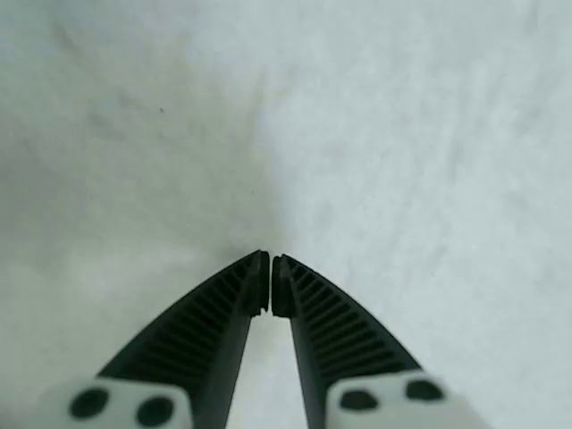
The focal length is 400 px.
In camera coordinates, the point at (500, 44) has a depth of 12.1 cm.
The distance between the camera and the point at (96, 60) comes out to 11.7 cm.
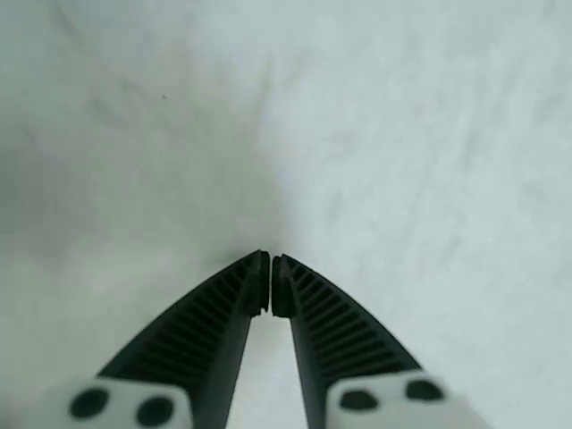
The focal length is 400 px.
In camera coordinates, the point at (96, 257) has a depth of 13.0 cm.
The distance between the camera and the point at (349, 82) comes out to 11.8 cm.
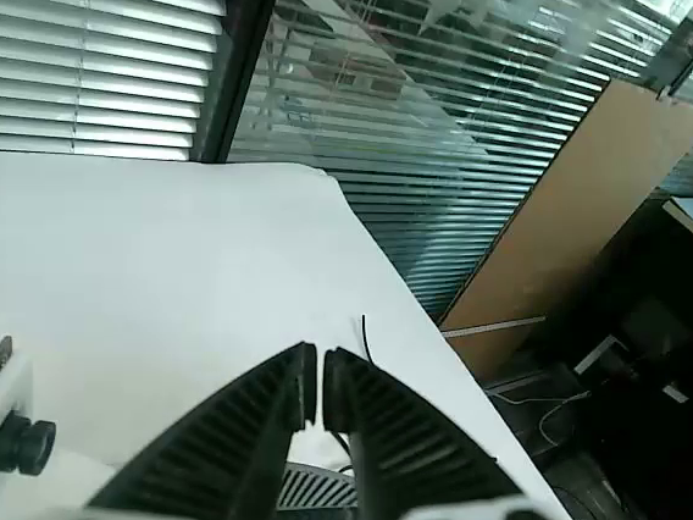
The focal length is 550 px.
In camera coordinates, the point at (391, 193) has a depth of 100.6 cm.
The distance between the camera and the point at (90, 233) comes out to 58.1 cm.
